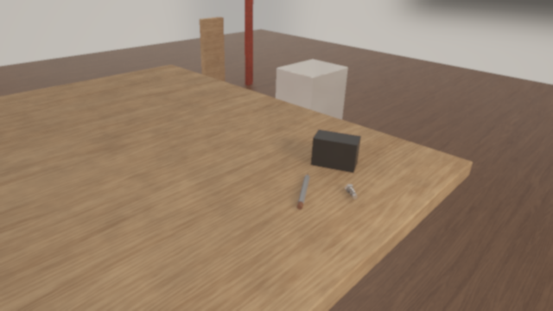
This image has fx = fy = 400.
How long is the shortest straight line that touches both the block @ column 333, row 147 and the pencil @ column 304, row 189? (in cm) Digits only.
3.7
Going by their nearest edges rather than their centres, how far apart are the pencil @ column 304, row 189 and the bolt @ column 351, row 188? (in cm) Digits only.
5.7
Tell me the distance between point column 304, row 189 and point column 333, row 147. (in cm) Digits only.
10.4
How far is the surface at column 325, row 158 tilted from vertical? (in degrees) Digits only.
0
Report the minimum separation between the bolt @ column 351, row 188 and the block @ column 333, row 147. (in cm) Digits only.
5.8
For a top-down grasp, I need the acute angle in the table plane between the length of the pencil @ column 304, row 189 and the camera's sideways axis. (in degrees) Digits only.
79
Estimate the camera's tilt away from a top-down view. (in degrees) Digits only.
64
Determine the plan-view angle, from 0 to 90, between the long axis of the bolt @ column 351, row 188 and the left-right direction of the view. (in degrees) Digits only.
80
